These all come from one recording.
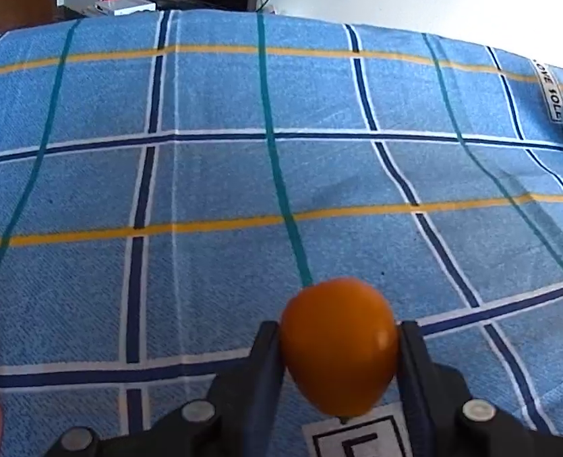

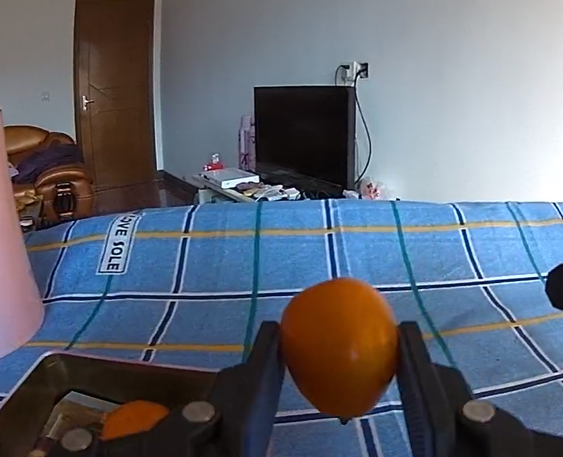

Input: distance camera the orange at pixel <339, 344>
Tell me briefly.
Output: Depth: 10.3 cm.
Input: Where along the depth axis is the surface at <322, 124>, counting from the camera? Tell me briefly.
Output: It's 175.3 cm away.
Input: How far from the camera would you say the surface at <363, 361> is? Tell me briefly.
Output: Depth: 10.2 cm.
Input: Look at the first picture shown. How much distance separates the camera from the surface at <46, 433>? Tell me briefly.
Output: Depth: 11.9 cm.
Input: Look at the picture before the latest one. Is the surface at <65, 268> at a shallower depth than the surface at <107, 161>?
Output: Yes
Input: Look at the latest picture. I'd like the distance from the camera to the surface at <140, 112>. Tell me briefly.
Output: The surface at <140, 112> sits about 420.7 cm away.
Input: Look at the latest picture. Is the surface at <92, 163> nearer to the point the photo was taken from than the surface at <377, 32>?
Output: No
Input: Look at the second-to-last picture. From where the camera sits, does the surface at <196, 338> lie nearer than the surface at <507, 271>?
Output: Yes
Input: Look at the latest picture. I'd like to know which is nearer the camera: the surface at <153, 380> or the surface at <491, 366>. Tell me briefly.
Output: That would be the surface at <153, 380>.
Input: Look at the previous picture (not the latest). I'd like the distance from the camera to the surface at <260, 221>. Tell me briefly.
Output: The depth is 21.4 cm.
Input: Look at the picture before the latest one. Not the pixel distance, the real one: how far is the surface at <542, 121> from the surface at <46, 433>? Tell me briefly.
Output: About 44.8 cm apart.
